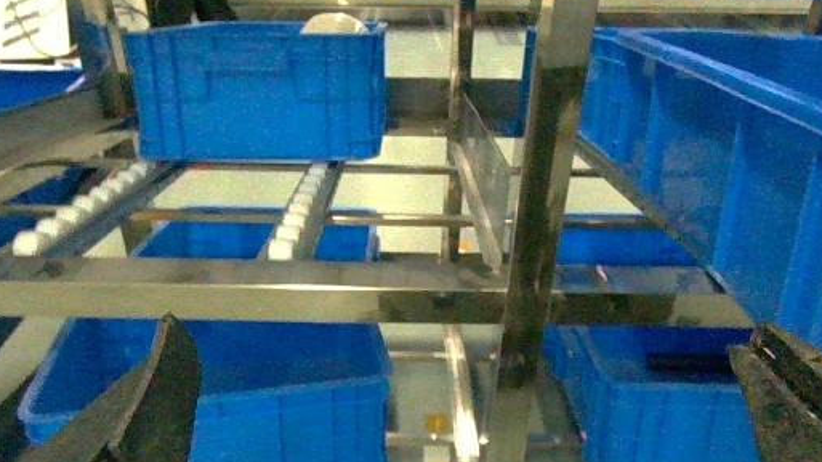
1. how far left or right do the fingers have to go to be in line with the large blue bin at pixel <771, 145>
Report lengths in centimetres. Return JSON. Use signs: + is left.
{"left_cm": -23.7}
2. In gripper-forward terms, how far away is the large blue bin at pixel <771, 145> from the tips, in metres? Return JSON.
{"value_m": 0.334}
